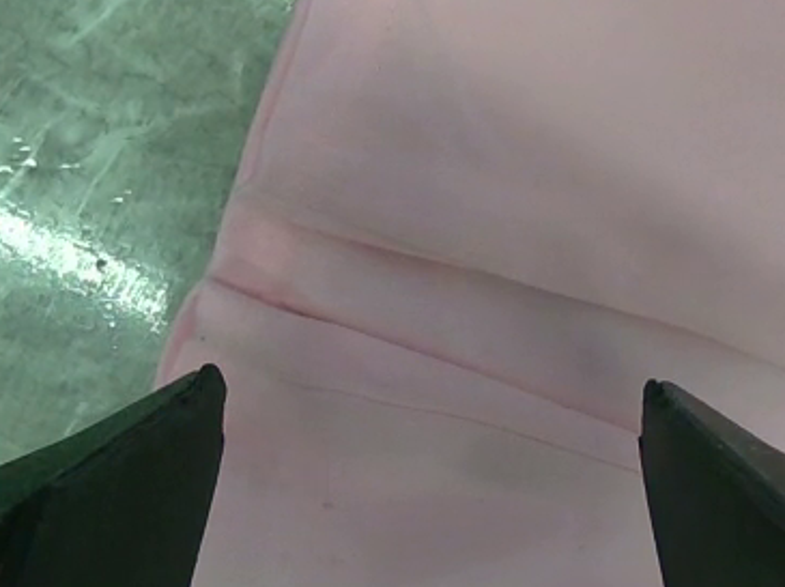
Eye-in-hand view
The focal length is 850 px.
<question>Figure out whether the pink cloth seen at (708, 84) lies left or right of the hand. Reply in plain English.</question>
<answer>Horizontally, the pink cloth seen at (708, 84) is offset from the gripper to the right.</answer>
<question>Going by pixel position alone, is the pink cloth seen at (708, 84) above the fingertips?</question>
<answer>Yes.</answer>
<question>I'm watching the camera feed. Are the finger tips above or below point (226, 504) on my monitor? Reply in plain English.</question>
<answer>In the picture, the finger tips are above point (226, 504).</answer>
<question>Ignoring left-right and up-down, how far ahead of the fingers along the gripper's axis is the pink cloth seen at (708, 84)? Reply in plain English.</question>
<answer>The forward distance from the fingertips along the gripper's pointing direction to the pink cloth seen at (708, 84) is 3.5 in.</answer>
